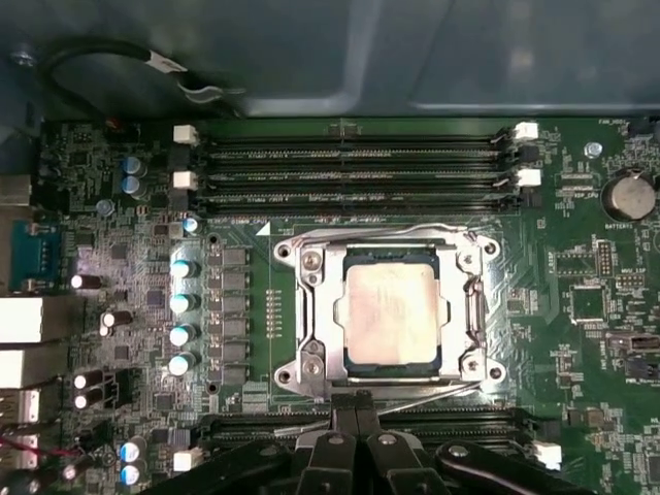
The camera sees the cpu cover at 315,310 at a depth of 17.9 centimeters.
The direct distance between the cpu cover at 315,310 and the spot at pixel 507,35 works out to 12.5 centimeters.
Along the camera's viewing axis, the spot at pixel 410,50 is 14.2 centimeters out.
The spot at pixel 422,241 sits 18.4 centimeters from the camera.
